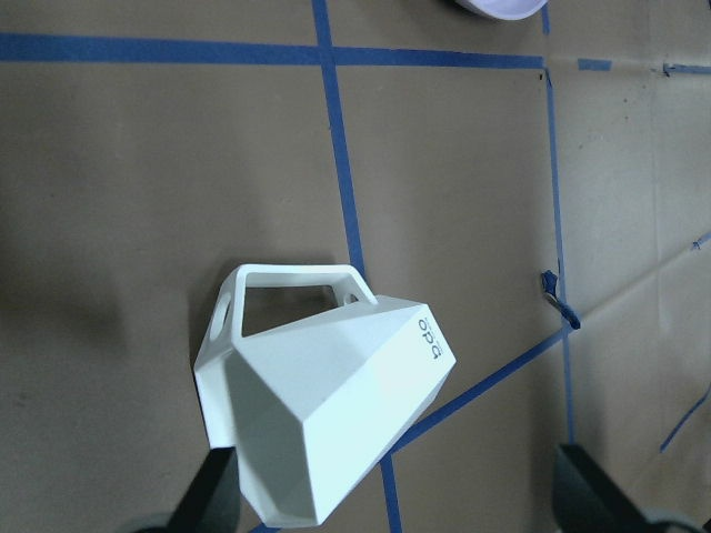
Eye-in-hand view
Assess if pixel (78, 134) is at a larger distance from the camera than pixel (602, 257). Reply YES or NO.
NO.
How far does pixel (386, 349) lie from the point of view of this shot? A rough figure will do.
I'd say 9 in.
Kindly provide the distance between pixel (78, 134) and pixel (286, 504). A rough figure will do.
Around 7 in, point to point.
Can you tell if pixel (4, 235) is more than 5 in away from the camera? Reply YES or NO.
YES.
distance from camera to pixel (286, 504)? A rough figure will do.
The camera is 8 in from pixel (286, 504).
